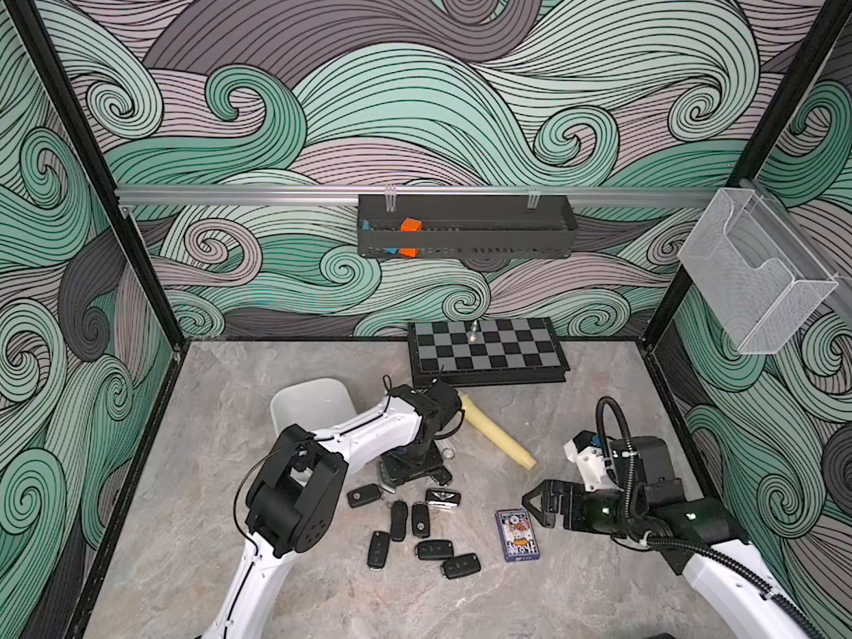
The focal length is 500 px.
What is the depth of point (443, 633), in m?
0.81
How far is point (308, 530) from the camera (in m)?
0.57
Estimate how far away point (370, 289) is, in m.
1.18
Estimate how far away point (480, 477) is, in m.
1.00
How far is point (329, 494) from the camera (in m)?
0.56
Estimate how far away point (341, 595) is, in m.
0.85
